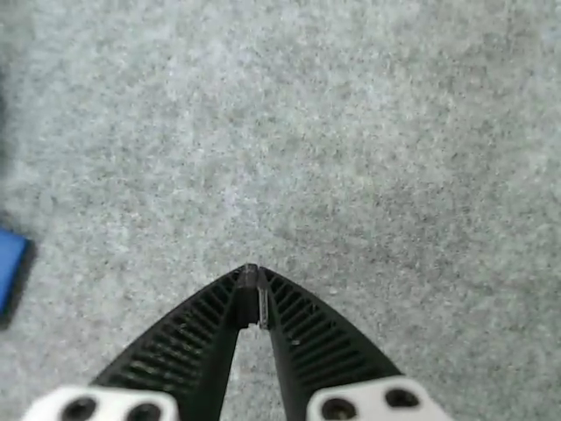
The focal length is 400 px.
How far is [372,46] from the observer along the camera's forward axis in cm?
14.0

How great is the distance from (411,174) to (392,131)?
0.055 feet

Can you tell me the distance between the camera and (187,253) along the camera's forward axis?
141 millimetres

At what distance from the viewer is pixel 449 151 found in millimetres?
142

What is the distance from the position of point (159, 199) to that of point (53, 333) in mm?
60

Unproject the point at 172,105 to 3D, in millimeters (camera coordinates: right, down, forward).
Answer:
(-34, -35, 138)

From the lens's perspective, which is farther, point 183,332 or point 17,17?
point 17,17

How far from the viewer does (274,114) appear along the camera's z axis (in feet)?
0.458

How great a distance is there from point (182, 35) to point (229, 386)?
0.406 feet

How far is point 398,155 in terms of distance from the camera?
5.59 inches

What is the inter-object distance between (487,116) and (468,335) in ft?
0.260

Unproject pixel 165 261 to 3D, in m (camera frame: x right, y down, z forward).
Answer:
(-0.038, 0.020, 0.141)

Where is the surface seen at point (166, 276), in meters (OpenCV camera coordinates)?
(-0.037, 0.025, 0.141)

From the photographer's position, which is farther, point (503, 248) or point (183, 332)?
point (503, 248)

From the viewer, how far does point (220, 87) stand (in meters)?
0.139

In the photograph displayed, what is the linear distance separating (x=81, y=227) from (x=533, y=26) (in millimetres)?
175

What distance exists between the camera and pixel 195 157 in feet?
0.457

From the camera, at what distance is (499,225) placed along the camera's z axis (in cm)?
14.4

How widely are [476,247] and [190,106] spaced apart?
113 mm

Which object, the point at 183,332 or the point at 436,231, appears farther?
the point at 436,231

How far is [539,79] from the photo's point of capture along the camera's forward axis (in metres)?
0.142
